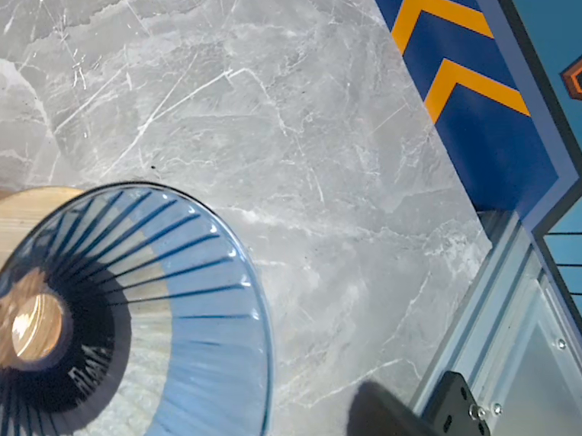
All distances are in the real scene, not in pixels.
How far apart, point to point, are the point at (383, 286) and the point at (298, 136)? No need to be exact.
~0.14 m
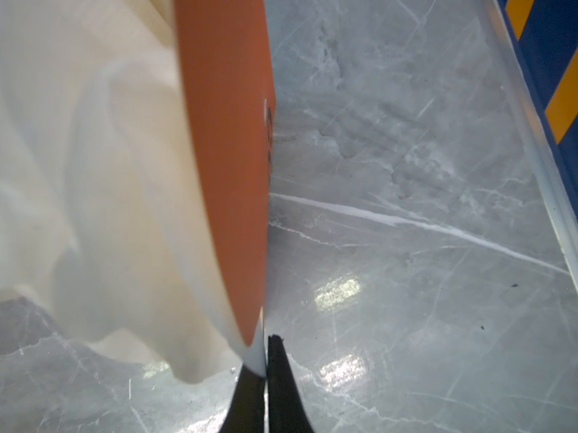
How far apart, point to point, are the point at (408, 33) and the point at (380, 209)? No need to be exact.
~0.10 m
